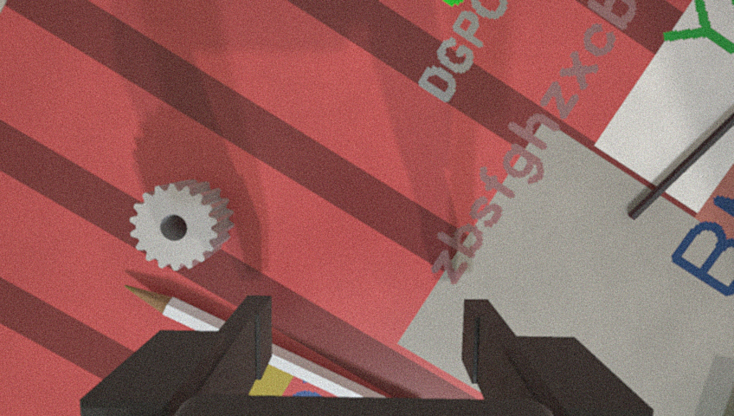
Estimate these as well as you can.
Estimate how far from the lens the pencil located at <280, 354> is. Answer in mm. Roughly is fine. roughly 182 millimeters
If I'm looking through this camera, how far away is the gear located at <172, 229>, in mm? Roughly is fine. roughly 170 millimeters
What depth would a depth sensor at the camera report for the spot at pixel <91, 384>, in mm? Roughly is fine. roughly 191 millimeters
